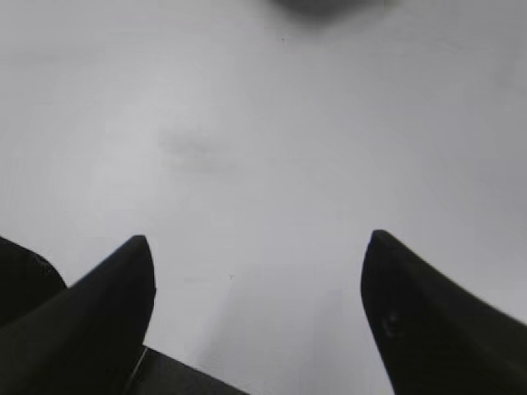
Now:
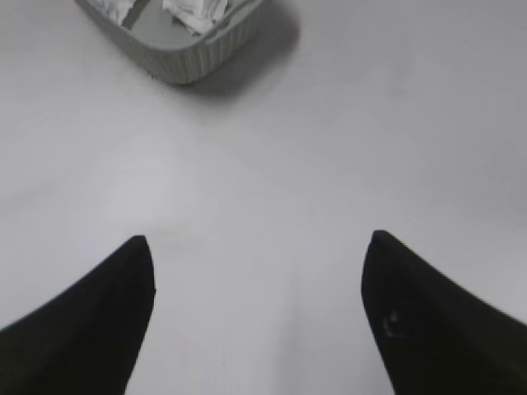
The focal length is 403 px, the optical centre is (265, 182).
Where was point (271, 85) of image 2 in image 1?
[364, 24]
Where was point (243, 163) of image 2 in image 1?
[305, 101]
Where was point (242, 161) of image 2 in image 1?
[305, 98]
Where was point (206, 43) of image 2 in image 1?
out of view
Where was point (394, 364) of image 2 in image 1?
on the gripper
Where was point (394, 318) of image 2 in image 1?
on the gripper
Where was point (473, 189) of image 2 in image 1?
out of view
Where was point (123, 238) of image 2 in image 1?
[148, 137]
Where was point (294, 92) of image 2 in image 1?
[387, 41]
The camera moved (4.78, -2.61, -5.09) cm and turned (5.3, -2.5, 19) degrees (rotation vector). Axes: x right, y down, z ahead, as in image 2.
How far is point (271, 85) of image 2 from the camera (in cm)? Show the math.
In image 1: (364, 24)
Lens distortion: small
With the camera's turn undone = (364, 24) rotated by (-5.3, 2.5, -19) degrees = (329, 38)
Shift in x = 329 - 271 = 58 px
Pixels from centre = 329 - 265 = 64 px
Depth = (focal length * move right - pixels from centre * move ahead) / shift = (403 * 4.78 - 64 * (-5.09)) / 58 = (1926.34 - (-325.76)) / 58 = 2252.1 / 58 = 38.8 cm
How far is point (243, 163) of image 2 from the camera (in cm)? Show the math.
In image 1: (305, 101)
Lens distortion: small
With the camera's turn undone = (305, 101) rotated by (-5.3, 2.5, -19) degrees = (300, 127)
Shift in x = 300 - 243 = 57 px
Pixels from centre = 300 - 265 = 35 px
Depth = (focal length * move right - pixels from centre * move ahead) / shift = (403 * 4.78 - 35 * (-5.09)) / 57 = (1926.34 - (-178.15)) / 57 = 2104.49 / 57 = 36.9 cm
